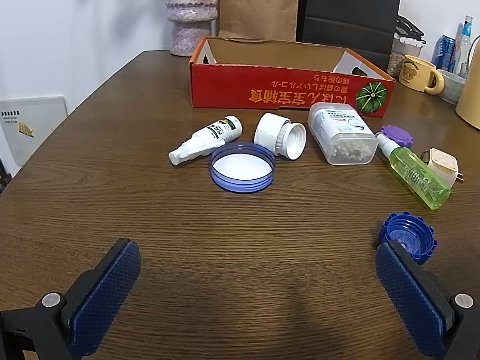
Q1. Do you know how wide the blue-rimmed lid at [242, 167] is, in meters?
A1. About 0.068 m.

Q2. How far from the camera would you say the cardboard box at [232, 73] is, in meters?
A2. About 0.377 m.

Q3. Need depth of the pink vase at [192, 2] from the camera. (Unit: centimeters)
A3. About 56.2 cm.

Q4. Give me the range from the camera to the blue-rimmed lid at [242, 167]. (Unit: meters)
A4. About 0.293 m.

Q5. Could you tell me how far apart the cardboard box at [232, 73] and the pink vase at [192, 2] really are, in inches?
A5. About 12.9 in.

